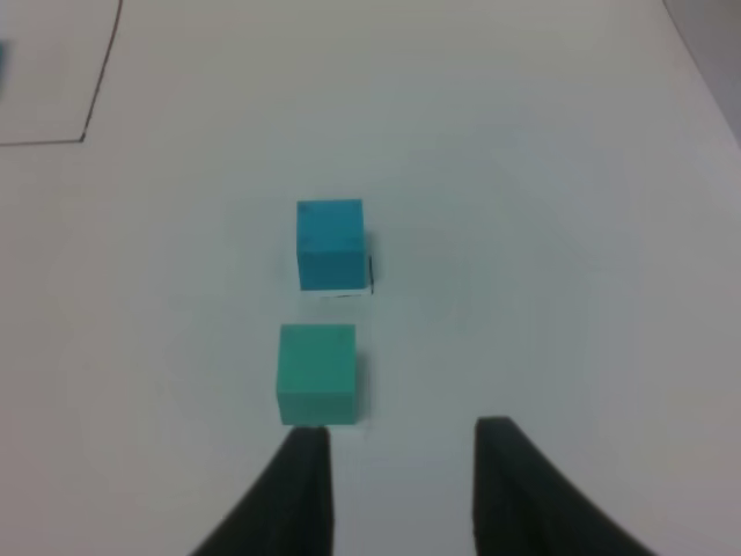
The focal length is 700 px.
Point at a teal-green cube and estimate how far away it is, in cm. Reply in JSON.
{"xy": [317, 377], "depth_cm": 36.1}
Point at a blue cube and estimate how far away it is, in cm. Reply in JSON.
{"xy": [330, 234], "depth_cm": 41.5}
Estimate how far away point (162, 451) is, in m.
0.37
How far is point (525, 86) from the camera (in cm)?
57.5
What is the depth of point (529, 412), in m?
0.39
